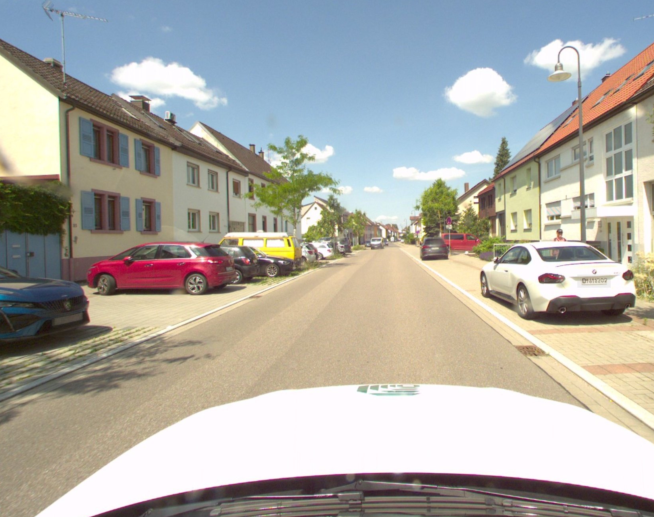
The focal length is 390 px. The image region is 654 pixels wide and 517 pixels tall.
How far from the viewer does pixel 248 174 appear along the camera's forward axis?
33899 mm

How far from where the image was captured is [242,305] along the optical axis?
10.4 m

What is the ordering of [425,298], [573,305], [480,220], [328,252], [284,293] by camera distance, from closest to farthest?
[573,305], [425,298], [284,293], [328,252], [480,220]

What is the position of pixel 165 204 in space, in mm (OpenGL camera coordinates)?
(-8619, 2991, -22533)

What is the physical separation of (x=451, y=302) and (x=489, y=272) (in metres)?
1.18

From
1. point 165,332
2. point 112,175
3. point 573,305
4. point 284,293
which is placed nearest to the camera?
point 573,305

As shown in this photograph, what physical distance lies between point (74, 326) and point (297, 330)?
360 cm

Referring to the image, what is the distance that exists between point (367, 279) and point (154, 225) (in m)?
12.5

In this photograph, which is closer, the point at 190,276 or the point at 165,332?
the point at 165,332

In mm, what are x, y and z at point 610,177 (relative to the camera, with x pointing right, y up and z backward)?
(12822, 3605, -15531)

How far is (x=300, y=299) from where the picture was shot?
35.1ft

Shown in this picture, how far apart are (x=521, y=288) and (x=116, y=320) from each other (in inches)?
324

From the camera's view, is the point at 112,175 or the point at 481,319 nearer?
the point at 481,319

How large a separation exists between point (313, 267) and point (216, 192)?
34.0 feet

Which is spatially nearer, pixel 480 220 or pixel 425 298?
pixel 425 298

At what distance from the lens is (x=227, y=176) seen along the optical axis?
98.4ft

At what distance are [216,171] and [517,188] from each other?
22632 mm

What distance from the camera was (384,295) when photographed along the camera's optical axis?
10535 millimetres

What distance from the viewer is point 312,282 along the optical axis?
15204 millimetres

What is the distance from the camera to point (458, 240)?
35.9 meters

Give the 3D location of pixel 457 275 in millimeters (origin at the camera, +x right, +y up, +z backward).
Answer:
(5458, -689, -15377)

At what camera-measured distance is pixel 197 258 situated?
1252 centimetres

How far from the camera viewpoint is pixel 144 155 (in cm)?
2154
